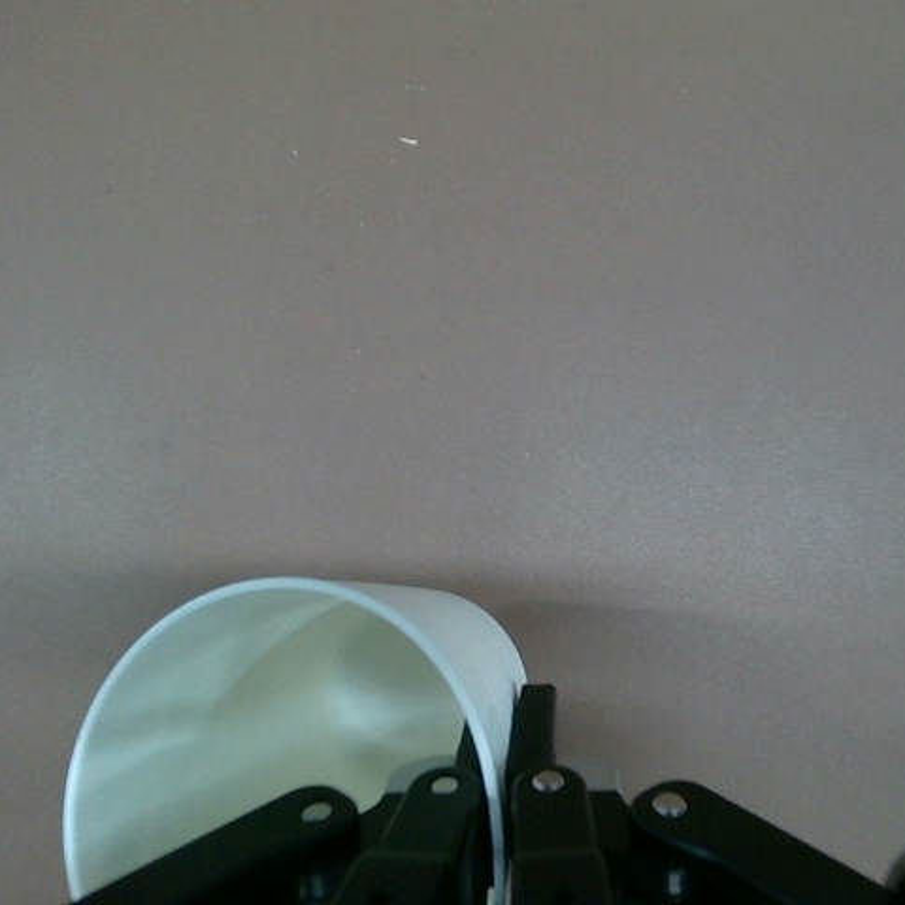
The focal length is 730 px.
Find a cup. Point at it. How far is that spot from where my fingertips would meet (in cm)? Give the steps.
Where the fingertips would meet: pixel (512, 721), depth ≈ 16.4 cm
Cup: pixel (278, 687), depth ≈ 17.5 cm
Forward = object depth − fingertip depth = 17.5 − 16.4 = 1.1 cm
Right of the fingertips ≈ -5.7 cm
Down from the fingertips ≈ -0.4 cm
Straight-line distance = √(forward² + right² + down²) = √(1.1² + (-5.7)² + (-0.4)²) = 5.8 cm
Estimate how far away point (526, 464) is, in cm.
23.0
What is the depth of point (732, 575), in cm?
22.4
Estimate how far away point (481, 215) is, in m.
0.242
